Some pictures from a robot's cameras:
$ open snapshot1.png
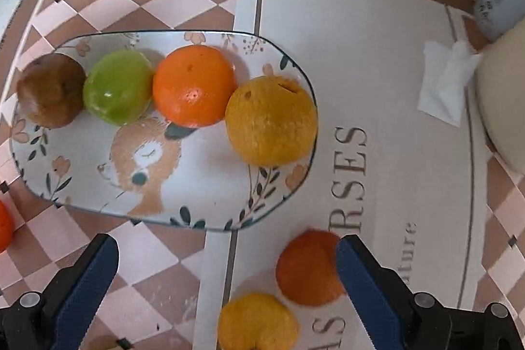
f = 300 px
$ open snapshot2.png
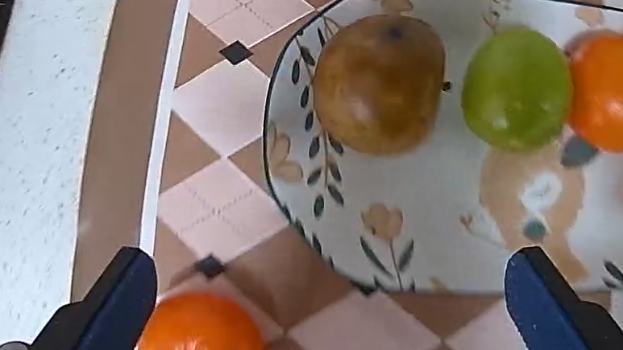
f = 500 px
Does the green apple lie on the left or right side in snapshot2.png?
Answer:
right
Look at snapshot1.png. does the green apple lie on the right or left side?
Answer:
left
